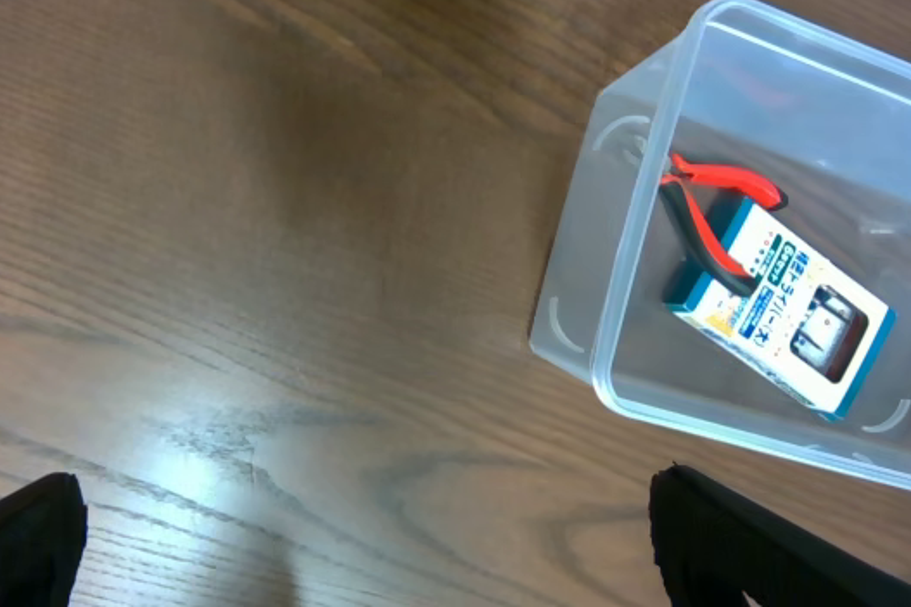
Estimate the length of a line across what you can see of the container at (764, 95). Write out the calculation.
Real size ≈ 18.4 cm
Opposite edges: (725, 442), (831, 32)
Size in the image = √((831 - 725)² + (442 - 32)²) = 423 px
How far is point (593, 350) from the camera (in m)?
0.24
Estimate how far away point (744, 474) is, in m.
0.36
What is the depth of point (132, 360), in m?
0.29
